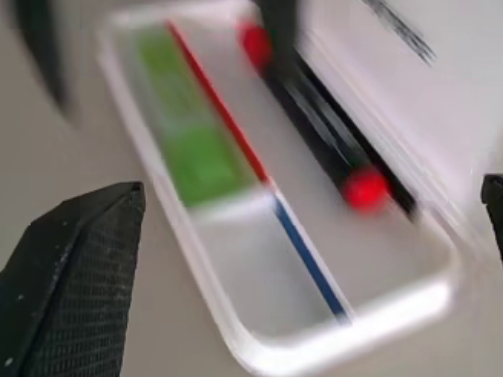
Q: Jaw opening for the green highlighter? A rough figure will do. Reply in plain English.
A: 0.03 m
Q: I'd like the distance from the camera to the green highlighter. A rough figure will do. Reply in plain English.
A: Somewhere near 0.25 m.
